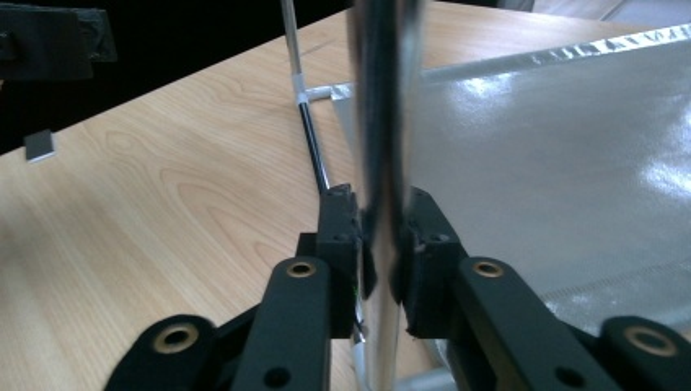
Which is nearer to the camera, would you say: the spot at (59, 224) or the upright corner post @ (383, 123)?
the upright corner post @ (383, 123)
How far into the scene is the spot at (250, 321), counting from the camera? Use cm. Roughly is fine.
7 cm
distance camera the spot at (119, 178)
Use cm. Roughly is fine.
26 cm
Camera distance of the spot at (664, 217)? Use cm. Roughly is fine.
19 cm
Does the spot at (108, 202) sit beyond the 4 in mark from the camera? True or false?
true
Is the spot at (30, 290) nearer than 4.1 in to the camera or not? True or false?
false
